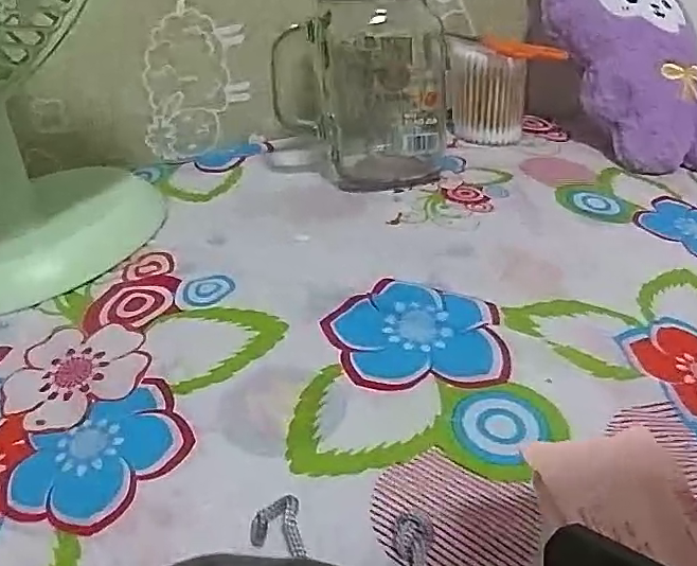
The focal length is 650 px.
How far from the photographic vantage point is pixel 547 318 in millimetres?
280

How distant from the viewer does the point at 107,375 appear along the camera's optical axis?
26.0 centimetres

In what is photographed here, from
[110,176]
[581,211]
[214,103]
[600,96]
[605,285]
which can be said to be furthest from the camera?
[214,103]

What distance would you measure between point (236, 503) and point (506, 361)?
12.1cm

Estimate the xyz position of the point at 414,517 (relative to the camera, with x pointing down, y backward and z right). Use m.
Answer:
(0.070, -0.188, 0.021)

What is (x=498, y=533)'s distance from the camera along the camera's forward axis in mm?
182

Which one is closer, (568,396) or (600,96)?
(568,396)

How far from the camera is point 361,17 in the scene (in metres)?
0.359

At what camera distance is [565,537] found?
0.368 ft

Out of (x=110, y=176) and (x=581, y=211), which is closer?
(x=581, y=211)

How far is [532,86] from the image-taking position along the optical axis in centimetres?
55.0

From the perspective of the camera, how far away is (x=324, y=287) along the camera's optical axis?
307mm

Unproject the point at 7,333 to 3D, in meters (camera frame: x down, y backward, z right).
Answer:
(0.017, -0.300, -0.171)

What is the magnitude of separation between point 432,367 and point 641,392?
0.084 metres

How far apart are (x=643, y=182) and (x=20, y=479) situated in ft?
1.378

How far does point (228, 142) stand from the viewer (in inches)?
20.04

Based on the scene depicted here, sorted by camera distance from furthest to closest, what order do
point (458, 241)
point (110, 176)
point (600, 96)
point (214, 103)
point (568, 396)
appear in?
point (214, 103) → point (600, 96) → point (110, 176) → point (458, 241) → point (568, 396)

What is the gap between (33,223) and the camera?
0.360 meters

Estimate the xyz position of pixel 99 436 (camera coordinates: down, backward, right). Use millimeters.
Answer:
(54, -227, -94)

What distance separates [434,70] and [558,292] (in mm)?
165

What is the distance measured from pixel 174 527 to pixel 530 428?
126 millimetres

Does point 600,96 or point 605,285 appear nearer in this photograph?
point 605,285

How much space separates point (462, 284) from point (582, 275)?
6.3 centimetres
